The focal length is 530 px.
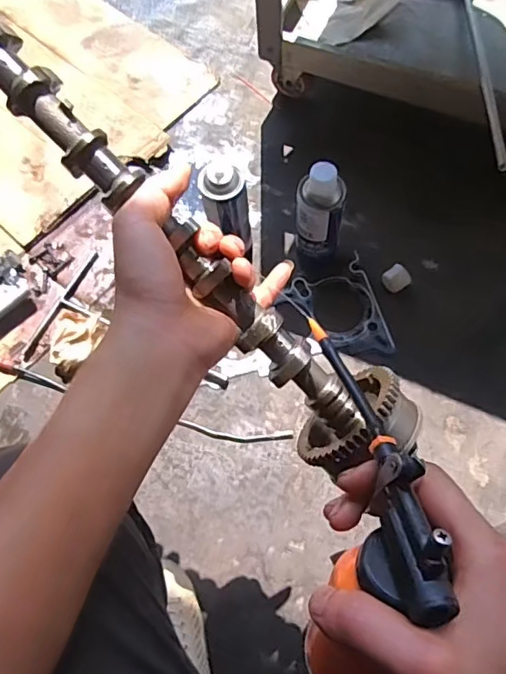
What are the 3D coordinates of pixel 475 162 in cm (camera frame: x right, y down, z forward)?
(38.2, -29.9, 90.9)

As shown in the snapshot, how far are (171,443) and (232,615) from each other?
0.238 metres

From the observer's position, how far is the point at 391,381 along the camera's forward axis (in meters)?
0.361

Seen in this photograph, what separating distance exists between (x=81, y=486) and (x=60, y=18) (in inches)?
43.84

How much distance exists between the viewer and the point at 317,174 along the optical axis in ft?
2.197

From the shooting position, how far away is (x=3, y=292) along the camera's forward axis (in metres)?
0.826

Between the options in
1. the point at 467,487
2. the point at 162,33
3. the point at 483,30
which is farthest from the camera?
the point at 162,33

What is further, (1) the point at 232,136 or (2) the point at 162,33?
(2) the point at 162,33

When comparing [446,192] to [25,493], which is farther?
[446,192]

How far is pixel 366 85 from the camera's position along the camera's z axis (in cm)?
84.6

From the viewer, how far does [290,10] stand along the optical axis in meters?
0.930

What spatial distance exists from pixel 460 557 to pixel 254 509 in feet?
1.654

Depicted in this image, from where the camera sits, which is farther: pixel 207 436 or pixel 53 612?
pixel 207 436

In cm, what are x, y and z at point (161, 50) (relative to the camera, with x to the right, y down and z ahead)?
(-17.2, -54.1, 100.6)

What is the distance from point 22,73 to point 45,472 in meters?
0.236

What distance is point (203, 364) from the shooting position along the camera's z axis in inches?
12.09

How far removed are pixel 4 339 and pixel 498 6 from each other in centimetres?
98.0

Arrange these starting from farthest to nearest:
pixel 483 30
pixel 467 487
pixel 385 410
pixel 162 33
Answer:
pixel 162 33, pixel 483 30, pixel 467 487, pixel 385 410

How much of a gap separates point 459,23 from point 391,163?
0.240 m

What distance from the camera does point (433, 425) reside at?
73.7 centimetres

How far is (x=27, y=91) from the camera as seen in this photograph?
12.68 inches

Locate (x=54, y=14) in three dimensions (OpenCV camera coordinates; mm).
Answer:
(-398, -647, 1071)

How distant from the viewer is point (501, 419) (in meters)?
0.737
